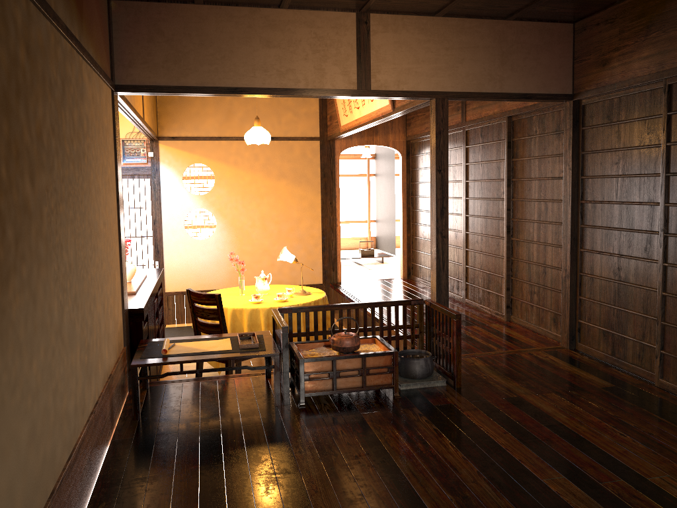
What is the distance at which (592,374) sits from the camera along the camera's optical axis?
13.6 feet

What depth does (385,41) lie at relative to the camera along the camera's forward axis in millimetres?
4252

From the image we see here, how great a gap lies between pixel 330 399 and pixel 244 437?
726mm

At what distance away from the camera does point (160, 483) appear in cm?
271

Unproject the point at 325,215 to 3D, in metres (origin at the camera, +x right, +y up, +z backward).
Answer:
(-0.18, 0.30, -8.22)

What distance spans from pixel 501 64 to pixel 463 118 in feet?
6.87

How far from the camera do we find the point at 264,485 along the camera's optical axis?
2.68m

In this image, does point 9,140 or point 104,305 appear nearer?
point 9,140

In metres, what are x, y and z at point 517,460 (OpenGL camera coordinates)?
(0.88, -1.10, -2.87)

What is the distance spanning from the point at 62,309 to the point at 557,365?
11.4 ft

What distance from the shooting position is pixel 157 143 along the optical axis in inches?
301

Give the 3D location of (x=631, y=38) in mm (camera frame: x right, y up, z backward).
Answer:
(1992, 1347, -3982)

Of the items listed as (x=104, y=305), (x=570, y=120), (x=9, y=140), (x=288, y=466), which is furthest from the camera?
(x=570, y=120)

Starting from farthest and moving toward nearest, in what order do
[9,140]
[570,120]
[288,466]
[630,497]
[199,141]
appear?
[199,141] → [570,120] → [288,466] → [630,497] → [9,140]

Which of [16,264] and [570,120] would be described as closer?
[16,264]

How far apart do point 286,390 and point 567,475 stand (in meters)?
1.68

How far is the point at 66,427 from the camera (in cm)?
228

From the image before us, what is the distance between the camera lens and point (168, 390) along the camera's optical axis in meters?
3.97

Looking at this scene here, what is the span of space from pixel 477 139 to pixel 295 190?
2795 mm

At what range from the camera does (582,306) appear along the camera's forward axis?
15.5 feet

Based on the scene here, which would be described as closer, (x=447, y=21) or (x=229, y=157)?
(x=447, y=21)

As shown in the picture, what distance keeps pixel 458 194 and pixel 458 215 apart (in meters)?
0.25

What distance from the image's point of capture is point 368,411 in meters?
3.53
